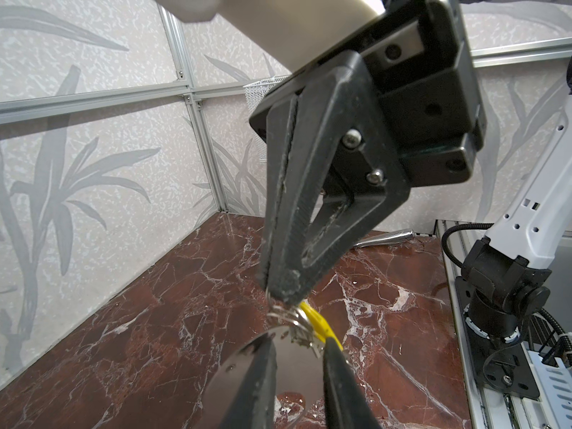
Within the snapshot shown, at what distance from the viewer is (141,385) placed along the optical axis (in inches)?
15.88

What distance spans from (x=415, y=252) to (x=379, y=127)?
54.6 cm

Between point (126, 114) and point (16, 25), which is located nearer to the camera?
point (16, 25)

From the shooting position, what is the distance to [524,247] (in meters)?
0.288

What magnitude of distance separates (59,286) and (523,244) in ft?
2.681

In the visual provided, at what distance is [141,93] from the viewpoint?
624 millimetres

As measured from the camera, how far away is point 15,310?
1.562 ft

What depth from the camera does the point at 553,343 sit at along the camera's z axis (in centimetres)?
34.6

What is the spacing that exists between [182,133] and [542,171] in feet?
2.719

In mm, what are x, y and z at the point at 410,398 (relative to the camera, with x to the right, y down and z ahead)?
(173, 237, 325)

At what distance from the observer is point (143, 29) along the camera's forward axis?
2.104ft

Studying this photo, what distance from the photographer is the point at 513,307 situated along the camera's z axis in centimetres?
31.1

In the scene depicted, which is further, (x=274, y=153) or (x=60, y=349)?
(x=60, y=349)

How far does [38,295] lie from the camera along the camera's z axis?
1.648ft

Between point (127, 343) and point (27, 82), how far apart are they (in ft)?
1.592

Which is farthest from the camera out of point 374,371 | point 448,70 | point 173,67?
point 173,67

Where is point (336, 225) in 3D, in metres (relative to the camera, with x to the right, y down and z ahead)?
(0.023, 0.005, 0.109)
